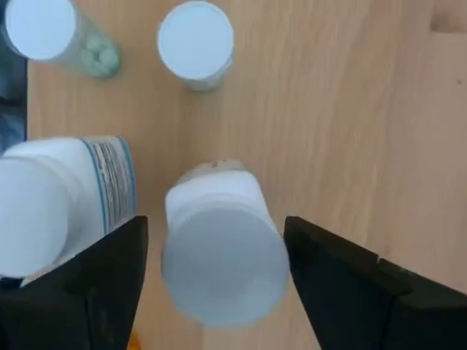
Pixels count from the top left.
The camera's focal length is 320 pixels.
Suppose the white cap at pixel (13, 202) were carried across to the other side of the gripper. Would the gripper then be to the left of it, as the camera sees it? -> yes
If you push the white cap at pixel (13, 202) toward the centre of the photo, on which side of it are you, right or left? -> left
